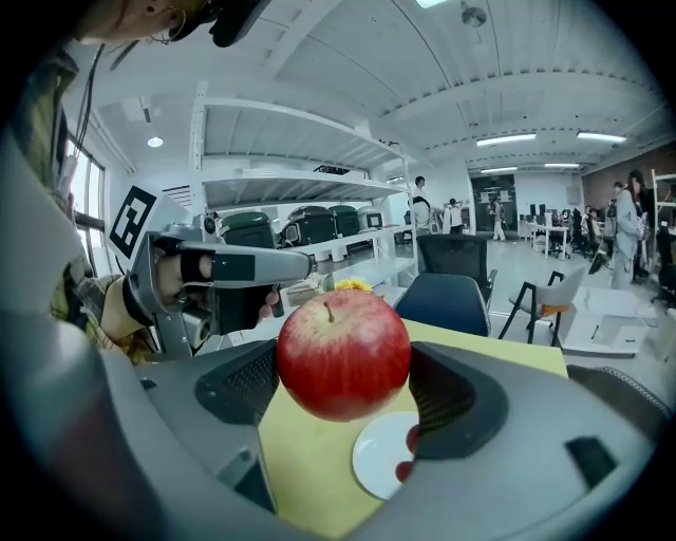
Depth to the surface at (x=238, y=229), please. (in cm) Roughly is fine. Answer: The surface at (x=238, y=229) sits about 73 centimeters away.
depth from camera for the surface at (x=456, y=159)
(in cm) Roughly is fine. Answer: The camera is 363 centimeters from the surface at (x=456, y=159).
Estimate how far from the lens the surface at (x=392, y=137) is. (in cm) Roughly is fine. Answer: 247 centimeters or so.
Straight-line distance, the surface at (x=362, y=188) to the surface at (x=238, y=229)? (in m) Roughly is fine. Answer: It comes to 1.08 meters.
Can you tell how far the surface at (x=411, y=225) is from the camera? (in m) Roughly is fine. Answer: Its depth is about 1.78 meters.
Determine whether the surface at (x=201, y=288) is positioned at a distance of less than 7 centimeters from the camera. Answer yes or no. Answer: no
